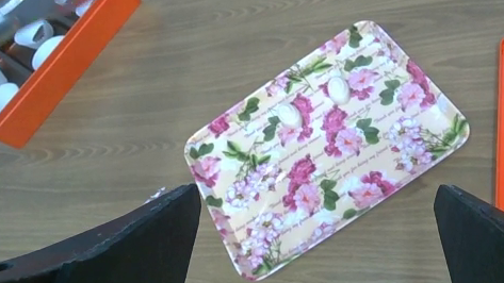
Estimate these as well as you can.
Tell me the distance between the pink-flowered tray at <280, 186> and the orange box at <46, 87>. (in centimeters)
43 centimeters.
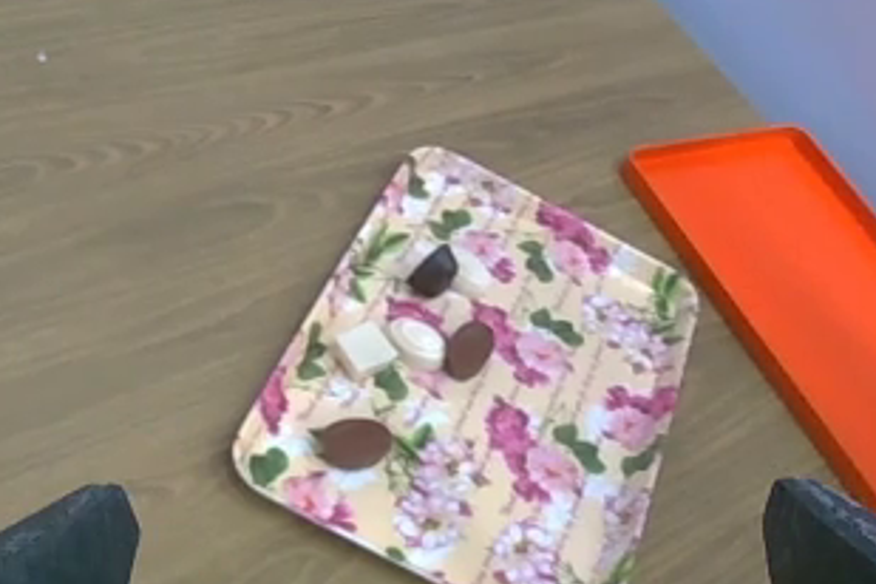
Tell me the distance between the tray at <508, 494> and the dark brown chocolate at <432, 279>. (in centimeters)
14 centimeters.
